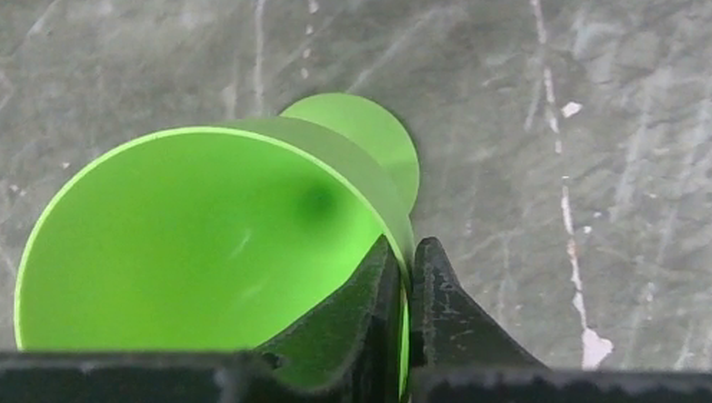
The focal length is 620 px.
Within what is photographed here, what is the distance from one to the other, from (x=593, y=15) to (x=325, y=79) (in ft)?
0.419

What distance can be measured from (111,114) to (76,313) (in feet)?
0.554

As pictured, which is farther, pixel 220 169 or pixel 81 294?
pixel 220 169

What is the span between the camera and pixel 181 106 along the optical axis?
29.6 cm

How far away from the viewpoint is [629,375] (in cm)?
3.3

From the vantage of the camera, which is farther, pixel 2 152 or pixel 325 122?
pixel 2 152

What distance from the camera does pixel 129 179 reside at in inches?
5.99

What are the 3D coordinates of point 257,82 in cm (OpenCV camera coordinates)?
(-4.4, -5.5, 29.0)

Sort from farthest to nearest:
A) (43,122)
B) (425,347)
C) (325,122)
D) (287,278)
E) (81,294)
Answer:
1. (43,122)
2. (325,122)
3. (287,278)
4. (81,294)
5. (425,347)

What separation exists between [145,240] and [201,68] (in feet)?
0.469

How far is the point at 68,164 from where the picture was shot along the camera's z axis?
1.006 ft

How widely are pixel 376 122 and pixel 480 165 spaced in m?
0.054

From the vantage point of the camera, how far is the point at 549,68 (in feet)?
0.911

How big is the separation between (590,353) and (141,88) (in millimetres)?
254

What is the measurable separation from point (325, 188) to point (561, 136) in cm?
13.5

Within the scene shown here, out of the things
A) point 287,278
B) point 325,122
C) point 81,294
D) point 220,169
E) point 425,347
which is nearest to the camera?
point 425,347

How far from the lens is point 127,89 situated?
296 millimetres

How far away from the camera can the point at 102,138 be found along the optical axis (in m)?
0.303

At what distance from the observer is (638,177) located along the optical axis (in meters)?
0.286

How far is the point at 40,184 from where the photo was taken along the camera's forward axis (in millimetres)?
310

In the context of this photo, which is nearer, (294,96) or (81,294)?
(81,294)

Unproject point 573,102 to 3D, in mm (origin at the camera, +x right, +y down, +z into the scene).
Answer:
(103, -47, 280)

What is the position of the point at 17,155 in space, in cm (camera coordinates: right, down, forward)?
(-15.5, -2.2, 30.7)
